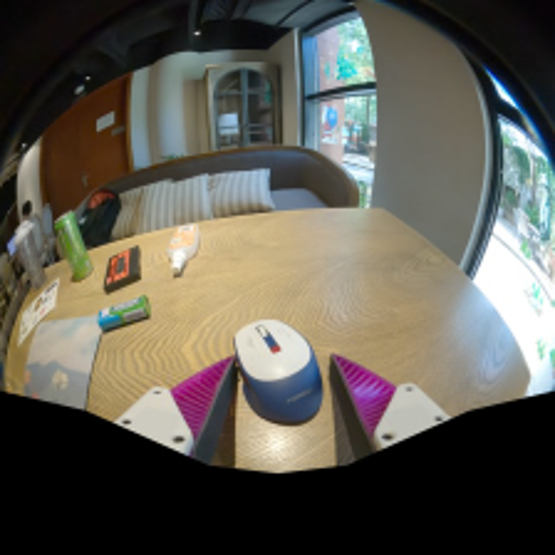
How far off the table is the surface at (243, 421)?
0.0 inches
